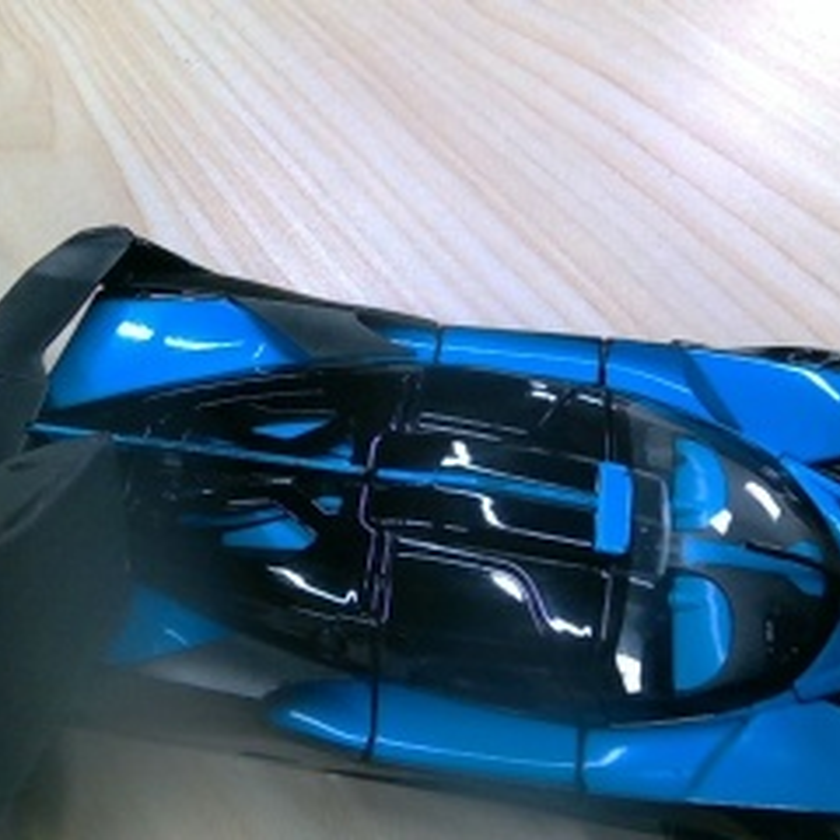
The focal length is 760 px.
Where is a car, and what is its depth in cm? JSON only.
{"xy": [495, 533], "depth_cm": 8.9}
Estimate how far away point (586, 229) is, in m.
0.16
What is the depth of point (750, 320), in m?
0.14
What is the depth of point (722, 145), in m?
0.17
